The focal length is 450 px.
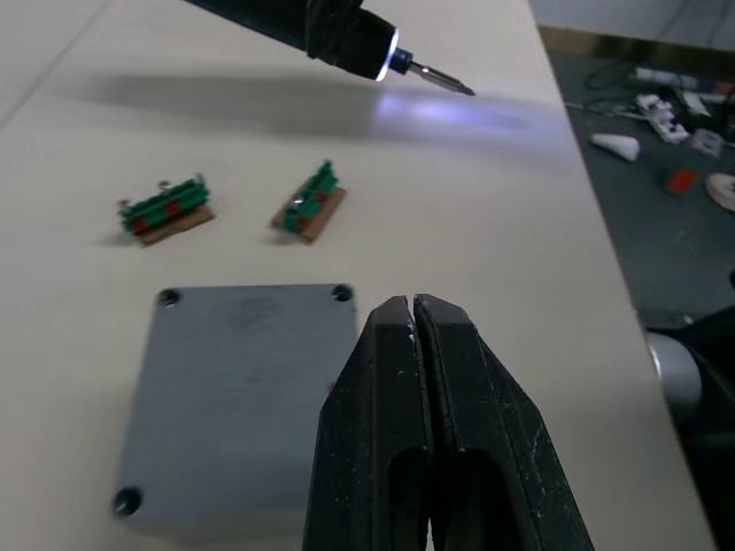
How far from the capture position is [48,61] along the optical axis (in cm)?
33.5

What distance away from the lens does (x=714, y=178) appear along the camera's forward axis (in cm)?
126.9

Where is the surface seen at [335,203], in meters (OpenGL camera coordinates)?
(-0.020, 0.042, -0.270)

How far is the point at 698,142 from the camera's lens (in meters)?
1.34

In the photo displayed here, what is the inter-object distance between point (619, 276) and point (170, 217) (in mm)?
258

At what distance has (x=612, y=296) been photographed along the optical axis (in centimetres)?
24.9

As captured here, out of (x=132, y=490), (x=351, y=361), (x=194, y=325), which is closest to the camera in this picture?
(x=351, y=361)

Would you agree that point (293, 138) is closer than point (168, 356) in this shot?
No

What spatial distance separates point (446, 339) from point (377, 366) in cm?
1.3

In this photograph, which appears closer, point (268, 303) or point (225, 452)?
point (225, 452)

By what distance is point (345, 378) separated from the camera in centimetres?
7.0

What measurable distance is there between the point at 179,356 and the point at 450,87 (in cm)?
27.7

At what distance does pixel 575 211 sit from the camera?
28.8cm

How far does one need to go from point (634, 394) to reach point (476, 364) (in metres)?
0.19

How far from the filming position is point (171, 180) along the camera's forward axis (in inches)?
10.68

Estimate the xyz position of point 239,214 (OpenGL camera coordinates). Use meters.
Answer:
(-0.075, 0.035, -0.261)

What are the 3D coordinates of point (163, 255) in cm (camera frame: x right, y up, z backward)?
(-10.9, 1.0, -23.9)

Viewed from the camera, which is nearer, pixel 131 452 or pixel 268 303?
pixel 131 452

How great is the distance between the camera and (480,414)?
0.201 ft

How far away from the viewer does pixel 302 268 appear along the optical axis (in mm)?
241

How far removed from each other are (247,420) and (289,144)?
206 millimetres

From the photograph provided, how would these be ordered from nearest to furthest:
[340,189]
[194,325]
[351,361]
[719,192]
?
[351,361], [194,325], [340,189], [719,192]
